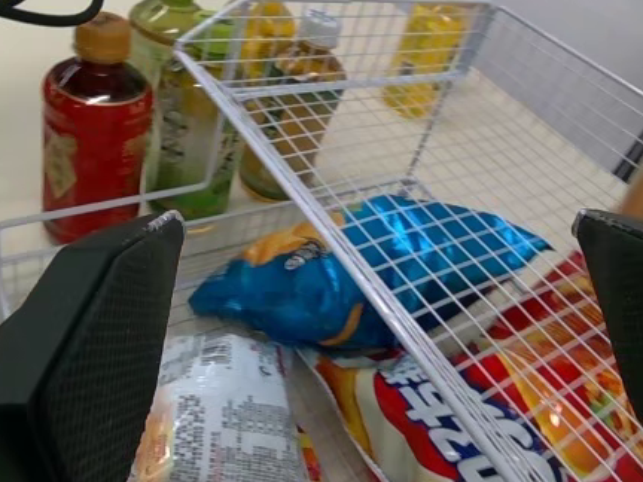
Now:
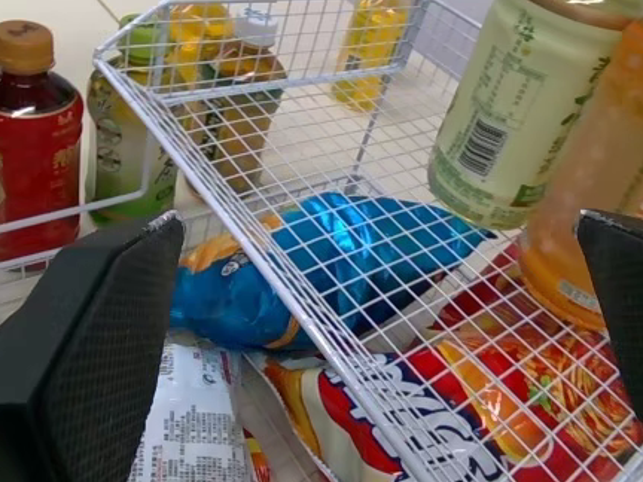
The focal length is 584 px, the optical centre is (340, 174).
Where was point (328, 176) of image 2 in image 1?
[378, 179]
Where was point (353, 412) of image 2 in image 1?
[409, 414]
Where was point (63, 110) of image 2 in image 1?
[135, 100]
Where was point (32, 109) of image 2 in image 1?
[106, 97]
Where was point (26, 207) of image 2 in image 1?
[93, 192]
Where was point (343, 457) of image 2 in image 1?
[395, 458]
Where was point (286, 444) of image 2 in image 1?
[335, 441]
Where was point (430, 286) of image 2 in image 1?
[487, 293]
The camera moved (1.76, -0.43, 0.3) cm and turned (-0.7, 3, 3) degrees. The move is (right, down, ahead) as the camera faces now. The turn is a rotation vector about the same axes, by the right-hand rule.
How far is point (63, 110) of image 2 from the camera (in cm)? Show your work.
Match in image 1: (135, 100)
Lens distortion: small
Without the rotation = (135, 100) rotated by (0.7, -3, -3) degrees = (96, 103)
Disparity in x = 96 − 63 = 33 px
Pixels from centre = 96 − 340 = -244 px
Depth = (focal length × move right − pixels from centre × move ahead) ÷ disparity = (584 × 1.76 − (-244) × 0.3) ÷ 33 = (1027.84 − (-73.2)) ÷ 33 = 1101.04 ÷ 33 = 33.4 cm
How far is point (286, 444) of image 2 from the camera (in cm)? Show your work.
Match in image 1: (335, 441)
Lens distortion: small
Without the rotation = (335, 441) rotated by (0.7, -3, -3) degrees = (318, 433)
Disparity in x = 318 − 286 = 32 px
Pixels from centre = 318 − 340 = -22 px
Depth = (focal length × move right − pixels from centre × move ahead) ÷ disparity = (584 × 1.76 − (-22) × 0.3) ÷ 32 = (1027.84 − (-6.6)) ÷ 32 = 1034.44 ÷ 32 = 32.3 cm
